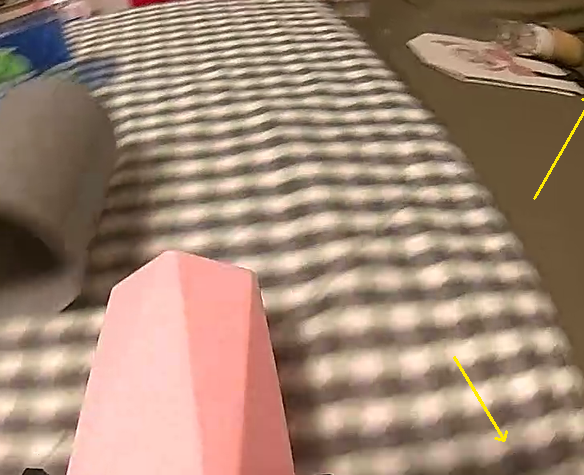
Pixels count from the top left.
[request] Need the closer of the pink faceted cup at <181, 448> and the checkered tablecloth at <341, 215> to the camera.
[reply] The pink faceted cup.
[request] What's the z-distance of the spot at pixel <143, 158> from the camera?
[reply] 27 centimetres.
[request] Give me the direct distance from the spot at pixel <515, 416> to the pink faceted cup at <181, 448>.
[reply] 13 centimetres.
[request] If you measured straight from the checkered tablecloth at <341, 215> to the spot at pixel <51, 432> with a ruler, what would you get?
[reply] 16 centimetres.
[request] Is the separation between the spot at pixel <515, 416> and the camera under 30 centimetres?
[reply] Yes.
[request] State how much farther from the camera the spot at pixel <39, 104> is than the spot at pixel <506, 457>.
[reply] 4 centimetres.
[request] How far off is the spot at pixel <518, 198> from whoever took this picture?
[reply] 61 centimetres.
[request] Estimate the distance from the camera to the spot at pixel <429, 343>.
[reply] 19 centimetres.
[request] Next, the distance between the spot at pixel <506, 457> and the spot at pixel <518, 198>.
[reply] 52 centimetres.
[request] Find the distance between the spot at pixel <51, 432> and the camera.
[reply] 15 centimetres.
